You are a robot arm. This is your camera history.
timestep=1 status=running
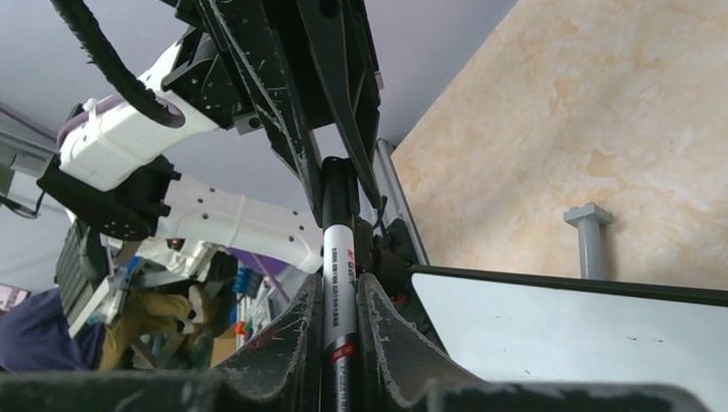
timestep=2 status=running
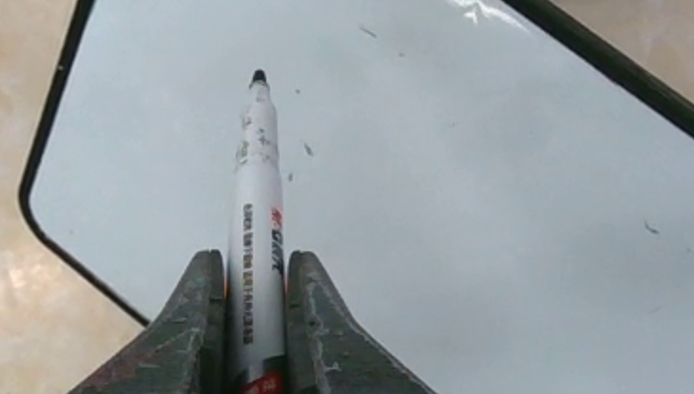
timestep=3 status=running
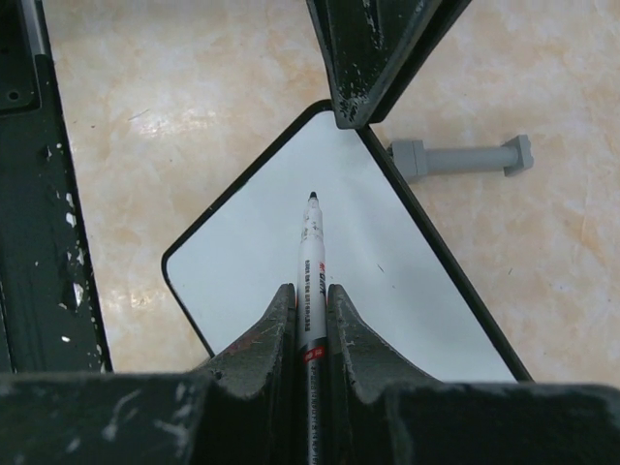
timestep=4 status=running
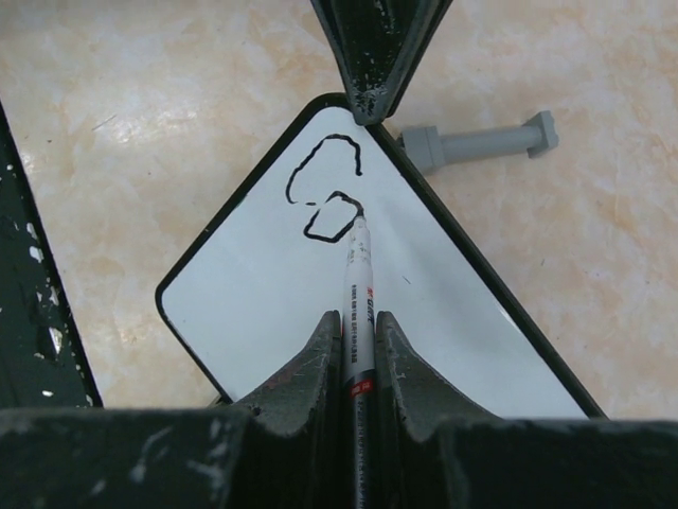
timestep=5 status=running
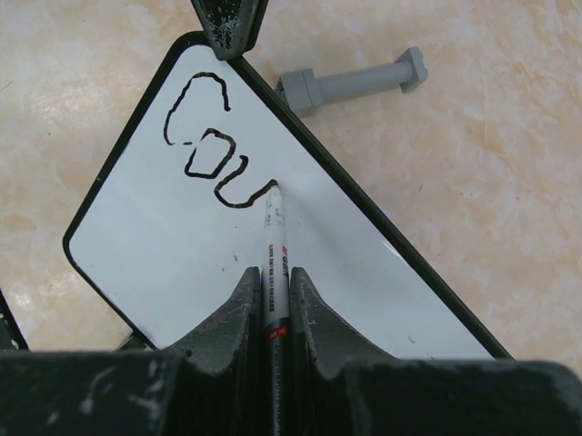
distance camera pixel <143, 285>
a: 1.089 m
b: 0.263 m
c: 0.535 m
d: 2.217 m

b: 0.263 m

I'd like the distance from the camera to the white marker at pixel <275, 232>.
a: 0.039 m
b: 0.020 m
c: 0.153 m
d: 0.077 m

c: 0.153 m

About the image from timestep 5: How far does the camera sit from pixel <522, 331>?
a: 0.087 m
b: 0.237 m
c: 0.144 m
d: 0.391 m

d: 0.391 m

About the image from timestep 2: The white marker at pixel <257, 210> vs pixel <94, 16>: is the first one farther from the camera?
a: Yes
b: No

b: No

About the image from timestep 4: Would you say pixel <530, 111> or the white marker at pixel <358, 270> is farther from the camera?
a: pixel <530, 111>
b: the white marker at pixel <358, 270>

a: pixel <530, 111>

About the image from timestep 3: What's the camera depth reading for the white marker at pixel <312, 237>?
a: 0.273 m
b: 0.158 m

b: 0.158 m

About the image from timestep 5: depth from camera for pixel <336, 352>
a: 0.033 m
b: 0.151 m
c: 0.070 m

c: 0.070 m

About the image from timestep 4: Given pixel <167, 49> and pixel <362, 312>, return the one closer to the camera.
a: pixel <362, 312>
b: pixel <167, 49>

a: pixel <362, 312>

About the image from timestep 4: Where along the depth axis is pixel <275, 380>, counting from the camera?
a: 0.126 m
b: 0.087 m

b: 0.087 m

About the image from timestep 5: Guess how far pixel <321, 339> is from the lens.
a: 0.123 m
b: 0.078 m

b: 0.078 m

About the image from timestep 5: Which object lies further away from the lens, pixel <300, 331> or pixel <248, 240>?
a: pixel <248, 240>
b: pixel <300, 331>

a: pixel <248, 240>

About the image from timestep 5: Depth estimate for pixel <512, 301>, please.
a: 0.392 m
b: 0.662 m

a: 0.392 m

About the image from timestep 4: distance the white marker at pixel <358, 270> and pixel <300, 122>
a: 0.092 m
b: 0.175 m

a: 0.092 m

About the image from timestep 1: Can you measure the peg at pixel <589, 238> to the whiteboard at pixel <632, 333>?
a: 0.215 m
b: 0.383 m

a: 0.215 m

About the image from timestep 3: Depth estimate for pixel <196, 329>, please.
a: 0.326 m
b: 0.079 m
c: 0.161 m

a: 0.326 m

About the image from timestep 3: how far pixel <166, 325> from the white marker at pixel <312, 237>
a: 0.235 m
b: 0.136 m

a: 0.235 m

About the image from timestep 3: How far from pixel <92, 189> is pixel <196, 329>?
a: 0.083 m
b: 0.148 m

b: 0.148 m

